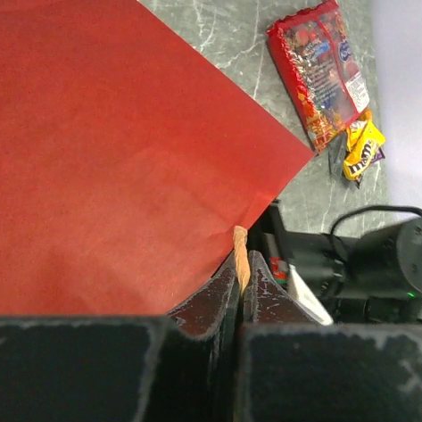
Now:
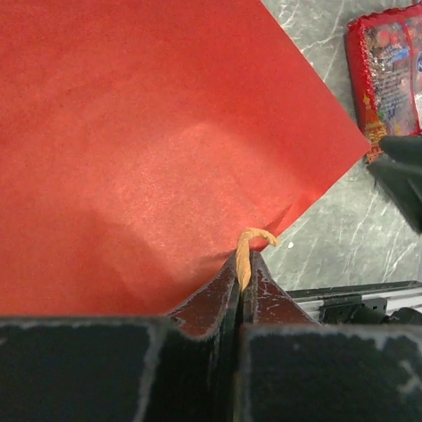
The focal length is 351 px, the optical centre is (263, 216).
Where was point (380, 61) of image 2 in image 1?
[304, 57]
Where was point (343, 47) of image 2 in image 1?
[268, 52]
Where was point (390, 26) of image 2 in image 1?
[306, 25]
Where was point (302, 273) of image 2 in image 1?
hidden
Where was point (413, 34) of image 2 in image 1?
[329, 28]
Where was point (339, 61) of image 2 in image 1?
[267, 65]
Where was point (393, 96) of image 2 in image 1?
[324, 88]
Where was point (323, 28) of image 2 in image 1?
[244, 39]
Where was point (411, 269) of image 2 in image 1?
hidden
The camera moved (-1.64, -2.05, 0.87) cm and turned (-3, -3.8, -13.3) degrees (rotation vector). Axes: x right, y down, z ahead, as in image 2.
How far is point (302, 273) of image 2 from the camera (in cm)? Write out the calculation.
Same point in image 1: hidden, so can't triangulate
Depth by eye ≈ 56.4 cm
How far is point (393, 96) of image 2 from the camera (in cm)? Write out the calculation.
Same point in image 1: (324, 88)
Lens distortion: small
Corrected for the turn = (324, 88) rotated by (3, 3.8, 13.3) degrees = (381, 86)
Shift in x = 381 − 393 = -12 px
Pixels from centre = 381 − 263 = 118 px
Depth = (focal length × move right − pixels from centre × move ahead) / shift = (351 × (-1.64) − 118 × 0.87) / (-12) = (-575.64 − 102.66) / (-12) = -678.3 / (-12) = 56.5 cm
